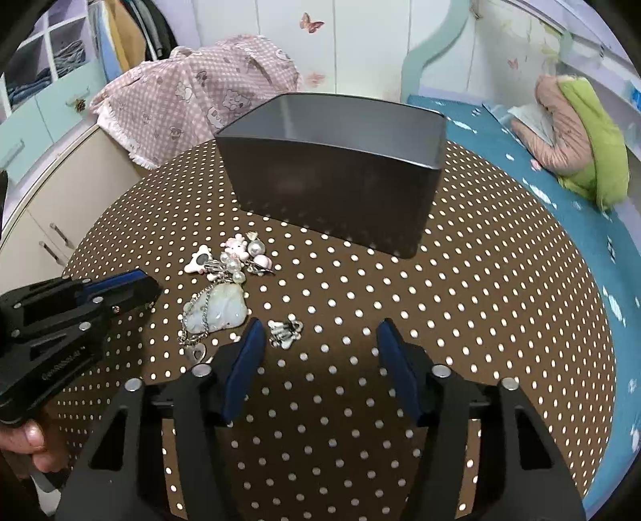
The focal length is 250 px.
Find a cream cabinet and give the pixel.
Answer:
(52, 209)

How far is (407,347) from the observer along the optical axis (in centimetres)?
8.8

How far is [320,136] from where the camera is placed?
119 mm

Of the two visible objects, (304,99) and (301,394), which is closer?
(301,394)

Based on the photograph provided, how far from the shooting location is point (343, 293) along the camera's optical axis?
14.1cm

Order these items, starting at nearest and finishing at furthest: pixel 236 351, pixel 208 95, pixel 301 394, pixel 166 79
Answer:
pixel 236 351, pixel 301 394, pixel 166 79, pixel 208 95

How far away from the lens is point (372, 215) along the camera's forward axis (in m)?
0.14

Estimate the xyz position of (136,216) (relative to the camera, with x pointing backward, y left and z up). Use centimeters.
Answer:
(-20.5, 19.5, 4.7)

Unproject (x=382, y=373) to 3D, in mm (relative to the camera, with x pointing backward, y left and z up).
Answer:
(-112, -31, -56)

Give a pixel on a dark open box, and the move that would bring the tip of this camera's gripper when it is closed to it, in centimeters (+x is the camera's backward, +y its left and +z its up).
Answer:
(337, 172), offset (0.5, -0.8, 8.3)

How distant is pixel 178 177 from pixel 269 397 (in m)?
0.25

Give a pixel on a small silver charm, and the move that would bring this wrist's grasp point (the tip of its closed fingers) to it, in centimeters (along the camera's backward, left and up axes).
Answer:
(285, 333), offset (0.4, 1.9, -0.1)

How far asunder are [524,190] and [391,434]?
0.855 ft

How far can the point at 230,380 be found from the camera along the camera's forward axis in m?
0.07

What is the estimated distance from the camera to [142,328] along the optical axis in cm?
13.3

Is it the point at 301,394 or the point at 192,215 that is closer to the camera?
the point at 301,394

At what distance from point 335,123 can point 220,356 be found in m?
0.14

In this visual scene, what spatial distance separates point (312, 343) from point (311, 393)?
0.03m

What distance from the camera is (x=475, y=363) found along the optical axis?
0.11m

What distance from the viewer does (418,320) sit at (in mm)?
127

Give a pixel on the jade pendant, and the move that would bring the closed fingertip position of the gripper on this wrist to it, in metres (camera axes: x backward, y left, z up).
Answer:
[220, 311], offset (0.001, 0.056, 0.009)
